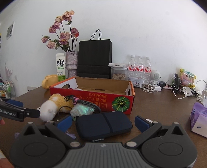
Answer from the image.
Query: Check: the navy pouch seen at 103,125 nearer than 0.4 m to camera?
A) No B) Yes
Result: B
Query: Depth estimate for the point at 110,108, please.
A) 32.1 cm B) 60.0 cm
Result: A
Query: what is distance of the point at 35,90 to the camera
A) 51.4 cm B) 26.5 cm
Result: A
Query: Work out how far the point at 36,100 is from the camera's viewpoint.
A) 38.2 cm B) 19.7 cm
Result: A
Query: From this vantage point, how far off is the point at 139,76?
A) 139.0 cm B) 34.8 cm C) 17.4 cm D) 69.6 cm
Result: D
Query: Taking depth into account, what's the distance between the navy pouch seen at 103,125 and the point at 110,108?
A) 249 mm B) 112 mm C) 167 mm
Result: B
